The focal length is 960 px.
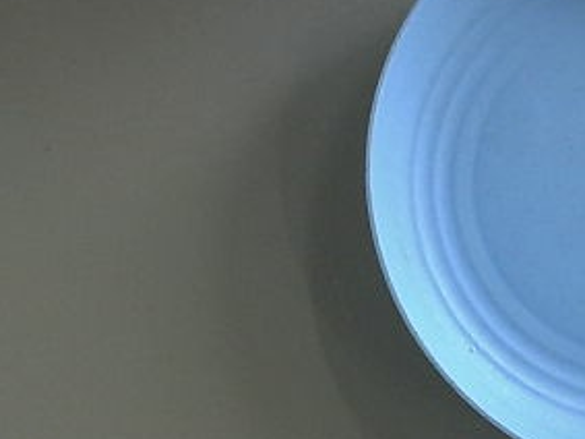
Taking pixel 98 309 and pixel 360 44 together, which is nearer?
pixel 98 309

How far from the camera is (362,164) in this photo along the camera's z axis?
376 millimetres

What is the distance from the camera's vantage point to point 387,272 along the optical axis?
344 mm

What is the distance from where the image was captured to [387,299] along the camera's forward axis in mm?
370

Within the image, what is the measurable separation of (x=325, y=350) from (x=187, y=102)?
0.109 meters

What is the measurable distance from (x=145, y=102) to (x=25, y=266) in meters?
0.078

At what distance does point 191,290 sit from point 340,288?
0.057 meters

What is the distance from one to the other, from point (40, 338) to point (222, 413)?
0.244 ft

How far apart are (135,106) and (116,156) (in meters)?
0.021

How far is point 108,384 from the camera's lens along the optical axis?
0.356 metres

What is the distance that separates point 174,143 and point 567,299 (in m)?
0.160

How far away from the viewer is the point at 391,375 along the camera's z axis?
364mm

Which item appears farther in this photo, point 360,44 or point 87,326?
point 360,44

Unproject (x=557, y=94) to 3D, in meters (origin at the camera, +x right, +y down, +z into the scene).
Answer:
(0.101, -0.047, 0.380)

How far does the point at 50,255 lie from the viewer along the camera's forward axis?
362mm

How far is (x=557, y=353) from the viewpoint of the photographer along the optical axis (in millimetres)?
363

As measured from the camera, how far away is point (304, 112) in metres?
0.377

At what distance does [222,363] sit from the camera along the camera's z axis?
36.0 centimetres

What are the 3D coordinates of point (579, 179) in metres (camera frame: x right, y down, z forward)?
(0.109, -0.015, 0.376)

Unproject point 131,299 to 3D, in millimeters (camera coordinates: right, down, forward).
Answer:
(-61, 30, 361)
